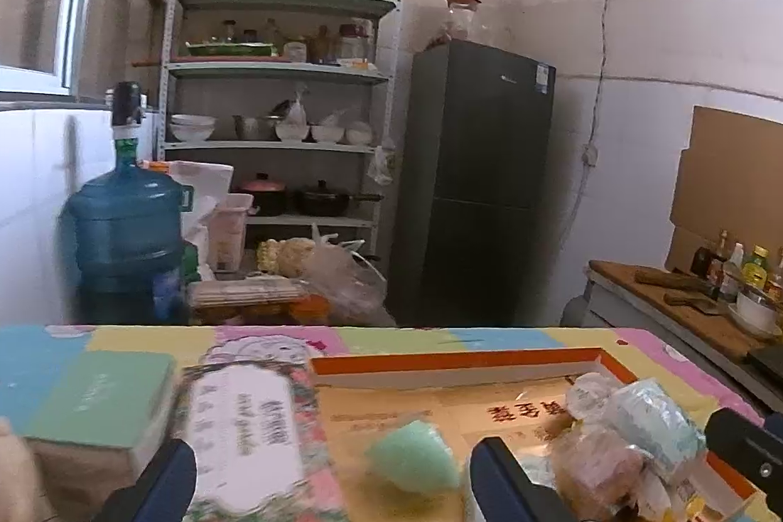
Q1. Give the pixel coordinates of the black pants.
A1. I can't tell, because I don't see any black pants.

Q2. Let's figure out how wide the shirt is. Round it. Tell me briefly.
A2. This photo doesn't show any shirt.

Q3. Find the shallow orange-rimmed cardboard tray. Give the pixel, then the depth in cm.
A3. (455,365), 35 centimetres

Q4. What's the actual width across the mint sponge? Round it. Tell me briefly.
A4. Maybe 4 centimetres.

